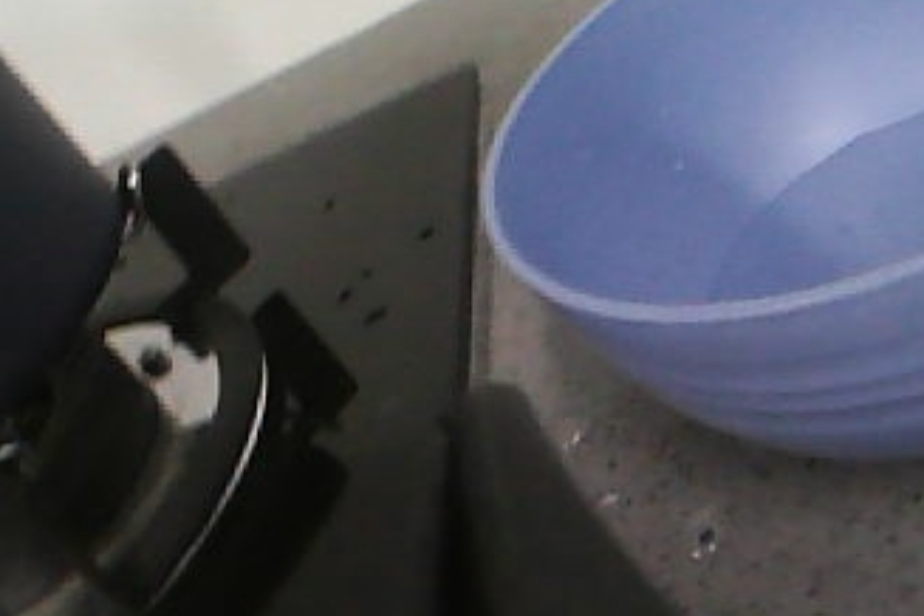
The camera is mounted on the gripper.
[request] Please say if the light blue bowl seen at (902, 134) is on the left or right of the tool.
[reply] Right.
[request] please estimate depth for the light blue bowl seen at (902, 134)
[reply] ~32.4 cm.
